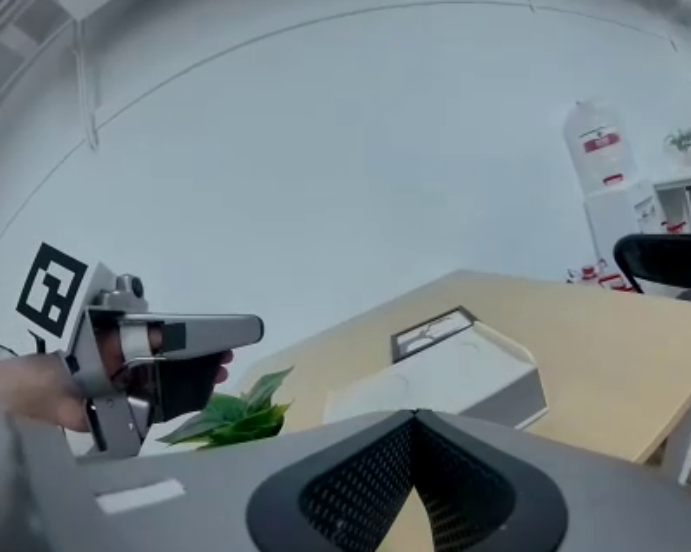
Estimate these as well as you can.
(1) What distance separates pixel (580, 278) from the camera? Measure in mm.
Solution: 938 mm
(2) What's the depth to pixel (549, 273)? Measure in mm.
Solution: 1060 mm
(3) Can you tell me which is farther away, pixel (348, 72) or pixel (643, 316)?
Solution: pixel (348, 72)
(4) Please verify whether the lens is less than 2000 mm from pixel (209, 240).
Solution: yes
